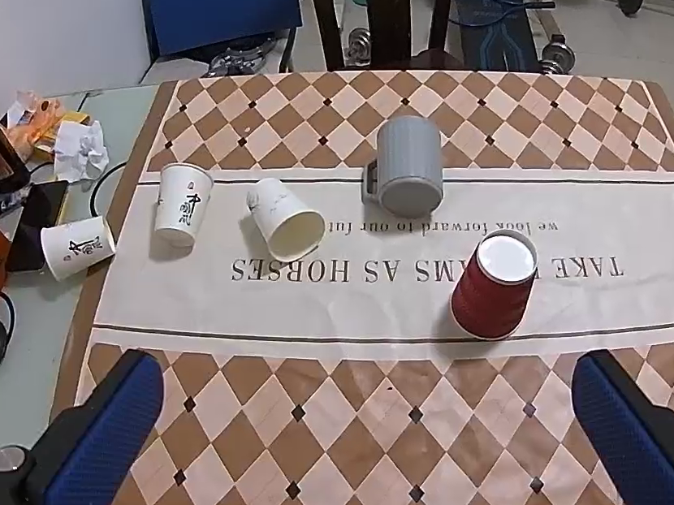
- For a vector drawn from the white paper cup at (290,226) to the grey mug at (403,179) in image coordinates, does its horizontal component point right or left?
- Right
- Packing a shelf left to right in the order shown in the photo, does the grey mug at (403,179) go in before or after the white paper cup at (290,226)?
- After
